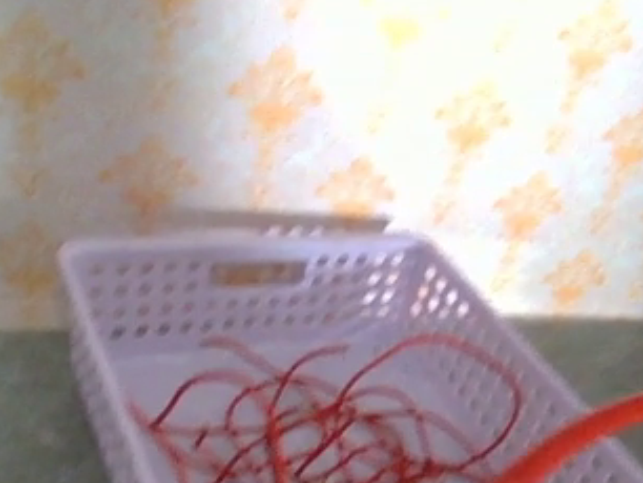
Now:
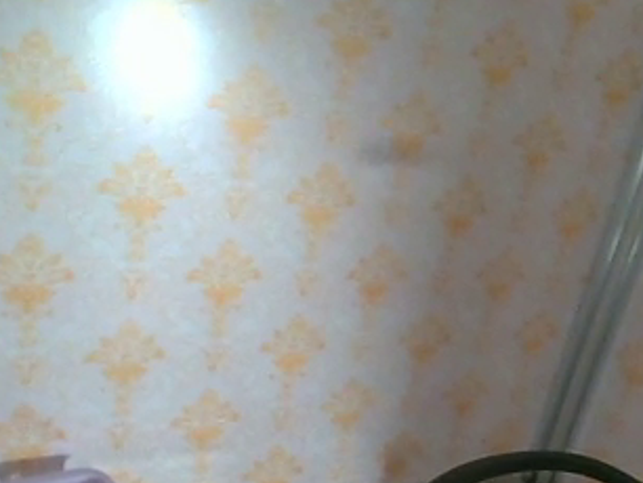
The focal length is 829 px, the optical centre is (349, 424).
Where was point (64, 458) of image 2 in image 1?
[386, 222]
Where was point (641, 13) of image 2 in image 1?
out of view
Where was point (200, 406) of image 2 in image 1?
[528, 189]
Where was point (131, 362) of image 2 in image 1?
[476, 126]
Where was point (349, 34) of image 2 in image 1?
out of view
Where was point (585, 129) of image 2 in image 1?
out of view
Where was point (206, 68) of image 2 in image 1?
out of view
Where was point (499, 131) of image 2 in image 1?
out of view
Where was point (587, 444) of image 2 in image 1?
out of view
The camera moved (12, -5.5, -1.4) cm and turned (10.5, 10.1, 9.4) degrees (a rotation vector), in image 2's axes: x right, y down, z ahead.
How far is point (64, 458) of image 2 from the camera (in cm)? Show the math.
In image 1: (386, 222)
Lens distortion: small
Corrected for the turn = (386, 222) rotated by (-10.5, -10.1, -9.4) degrees = (220, 385)
Disparity in x = 220 − 64 = 156 px
Pixels from centre = 220 − 349 = -129 px
Depth = (focal length × move right − pixels from centre × move ahead) ÷ disparity = (829 × 12 − (-129) × (-1.4)) ÷ 156 = (9948 − 180.6) ÷ 156 = 9767.4 ÷ 156 = 62.6 cm
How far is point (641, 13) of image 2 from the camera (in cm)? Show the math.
In image 1: out of view, so can't triangulate
Depth by eye ≈ 71.1 cm
